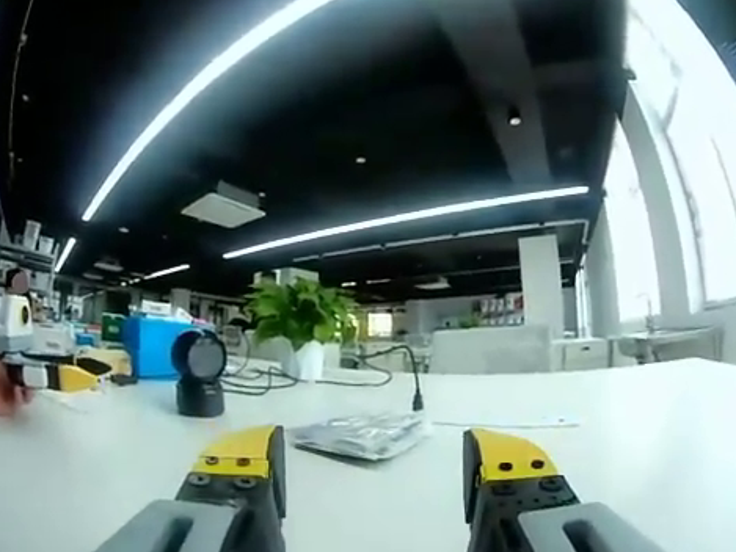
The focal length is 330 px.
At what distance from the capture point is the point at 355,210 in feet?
14.508

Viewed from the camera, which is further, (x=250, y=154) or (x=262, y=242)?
(x=262, y=242)

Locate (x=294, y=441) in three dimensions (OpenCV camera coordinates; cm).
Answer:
(-9.0, 19.7, 35.6)

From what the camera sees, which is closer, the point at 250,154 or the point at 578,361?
the point at 578,361

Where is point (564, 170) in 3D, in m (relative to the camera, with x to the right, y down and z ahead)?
(2.225, -1.218, 3.196)

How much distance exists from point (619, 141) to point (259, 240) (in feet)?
16.738

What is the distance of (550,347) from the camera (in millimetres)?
971

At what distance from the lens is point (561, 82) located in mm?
2032

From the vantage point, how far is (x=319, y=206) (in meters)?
4.314

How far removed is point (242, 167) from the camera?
342.2 centimetres

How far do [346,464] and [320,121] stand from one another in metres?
2.967

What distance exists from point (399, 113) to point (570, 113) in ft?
5.194

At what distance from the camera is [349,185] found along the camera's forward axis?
3.829 m

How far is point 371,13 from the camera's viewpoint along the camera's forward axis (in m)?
1.676

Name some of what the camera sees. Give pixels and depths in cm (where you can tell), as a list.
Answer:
- tabletop (683, 450)
- packet (358, 435): 36.1 cm

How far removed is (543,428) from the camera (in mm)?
362

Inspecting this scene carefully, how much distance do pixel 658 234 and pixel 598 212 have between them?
2.485m

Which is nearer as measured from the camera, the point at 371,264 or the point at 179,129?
the point at 179,129
